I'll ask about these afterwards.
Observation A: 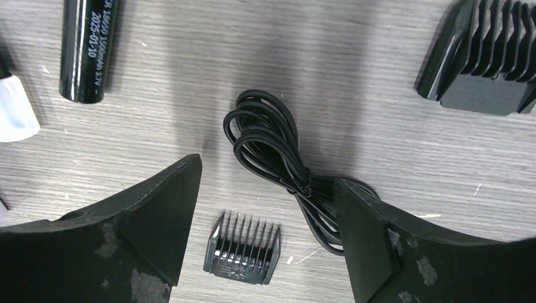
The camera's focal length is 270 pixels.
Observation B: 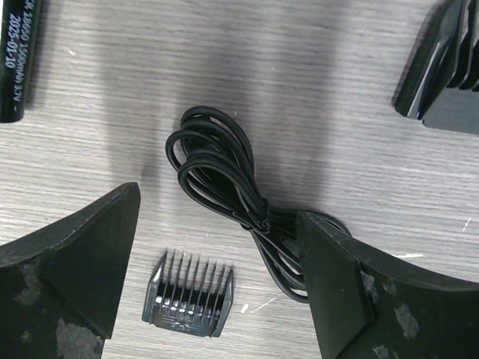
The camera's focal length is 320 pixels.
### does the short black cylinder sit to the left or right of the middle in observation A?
left

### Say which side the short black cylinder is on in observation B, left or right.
left

